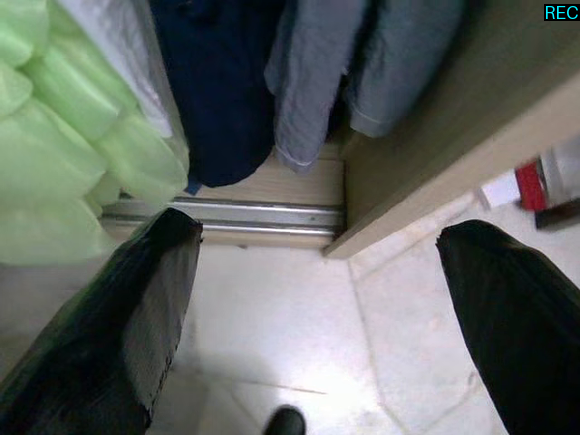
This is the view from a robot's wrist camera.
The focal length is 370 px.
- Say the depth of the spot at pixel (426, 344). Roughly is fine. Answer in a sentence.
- The z-distance from the camera to the spot at pixel (426, 344) is 70 centimeters.
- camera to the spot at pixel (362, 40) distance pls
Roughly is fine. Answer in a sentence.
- From the lens, the spot at pixel (362, 40) is about 29 centimeters away.
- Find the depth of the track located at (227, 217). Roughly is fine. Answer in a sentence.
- The depth at the track located at (227, 217) is 64 centimeters.
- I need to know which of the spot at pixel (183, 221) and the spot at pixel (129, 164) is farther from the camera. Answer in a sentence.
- Measured from the camera, the farther of the spot at pixel (183, 221) and the spot at pixel (129, 164) is the spot at pixel (129, 164).
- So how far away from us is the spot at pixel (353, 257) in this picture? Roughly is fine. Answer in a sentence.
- Judging by eye, the spot at pixel (353, 257) is 72 centimeters from the camera.
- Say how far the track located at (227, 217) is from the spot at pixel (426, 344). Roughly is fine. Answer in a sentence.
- The 3D distance between the track located at (227, 217) and the spot at pixel (426, 344) comes to 44 centimeters.
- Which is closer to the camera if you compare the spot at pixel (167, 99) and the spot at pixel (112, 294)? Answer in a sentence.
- Of the spot at pixel (167, 99) and the spot at pixel (112, 294), the lower depth value goes to the spot at pixel (112, 294).
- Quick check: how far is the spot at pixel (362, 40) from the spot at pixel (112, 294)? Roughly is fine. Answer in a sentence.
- Measured in 3D, the distance from the spot at pixel (362, 40) to the spot at pixel (112, 294) is 28 centimeters.
